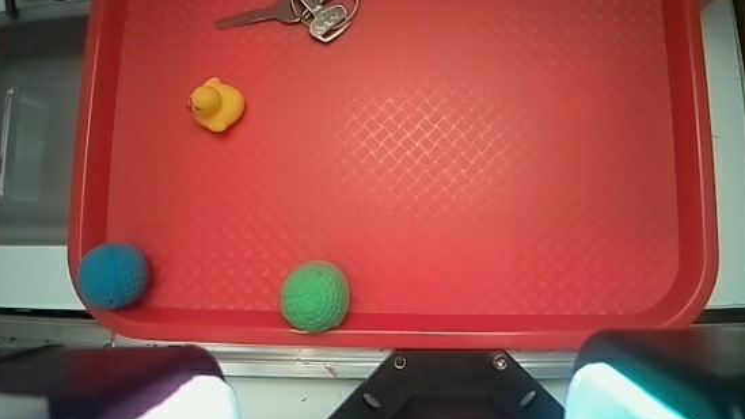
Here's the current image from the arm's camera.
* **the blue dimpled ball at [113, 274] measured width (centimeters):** 4.0
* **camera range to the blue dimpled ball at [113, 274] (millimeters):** 261
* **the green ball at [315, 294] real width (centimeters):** 3.8
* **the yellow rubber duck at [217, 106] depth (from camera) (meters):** 0.284
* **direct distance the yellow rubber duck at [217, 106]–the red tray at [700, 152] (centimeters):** 30.9
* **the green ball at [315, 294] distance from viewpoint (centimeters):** 25.0
